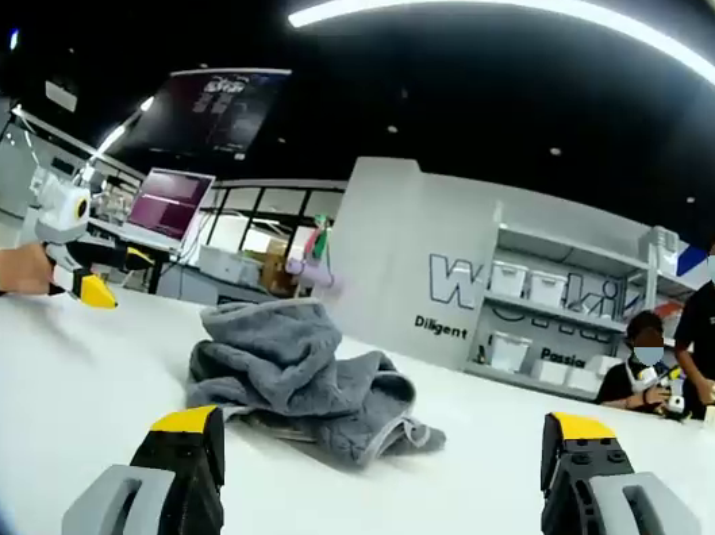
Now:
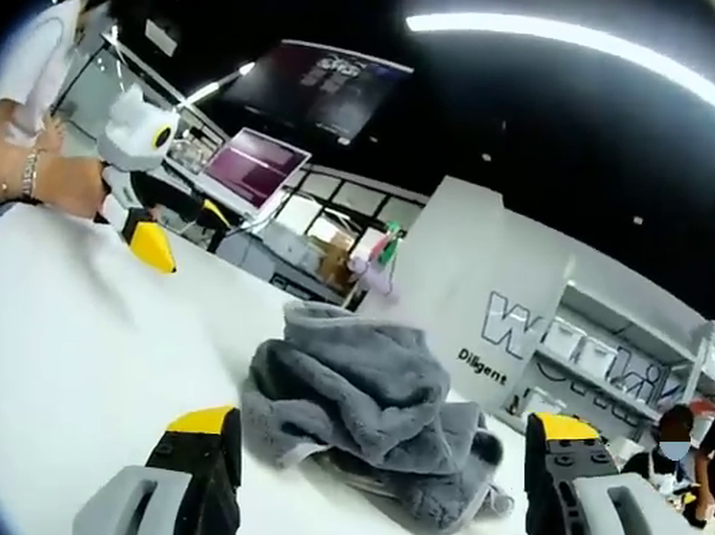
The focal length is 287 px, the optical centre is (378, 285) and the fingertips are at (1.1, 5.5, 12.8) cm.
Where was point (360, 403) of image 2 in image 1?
[260, 367]
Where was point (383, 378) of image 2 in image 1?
[279, 346]
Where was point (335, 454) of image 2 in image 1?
[260, 414]
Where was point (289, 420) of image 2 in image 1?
[214, 393]
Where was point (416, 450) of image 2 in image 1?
[311, 395]
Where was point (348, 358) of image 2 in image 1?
[252, 338]
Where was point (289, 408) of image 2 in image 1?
[211, 383]
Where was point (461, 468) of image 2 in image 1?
[358, 404]
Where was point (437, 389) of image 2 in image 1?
[317, 344]
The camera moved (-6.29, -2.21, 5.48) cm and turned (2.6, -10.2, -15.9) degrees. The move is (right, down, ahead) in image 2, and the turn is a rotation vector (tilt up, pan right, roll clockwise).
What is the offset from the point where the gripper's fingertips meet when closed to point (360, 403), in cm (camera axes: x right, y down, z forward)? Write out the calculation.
In image 1: (260, 367)
Lens distortion: too large to triangulate
Estimated depth ≈ 17.5 cm
Right of the camera ≈ -1.2 cm
Down from the camera ≈ 7.6 cm
Offset = (right, down, depth) - fingertips = (-1.2, 7.6, 17.5) - (1.1, 5.5, 12.8) = (-2.3, 2.1, 4.7) cm
Is that point where the fingertips would close? no
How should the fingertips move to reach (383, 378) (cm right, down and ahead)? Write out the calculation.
In image 1: (279, 346)
Lens distortion: too large to triangulate
Estimated depth ≈ 20.3 cm
Right of the camera ≈ 0.4 cm
Down from the camera ≈ 6.8 cm
Offset = (right, down, depth) - fingertips = (0.4, 6.8, 20.3) - (1.1, 5.5, 12.8) = (-0.7, 1.3, 7.5) cm
Is that point where the fingertips would close? no
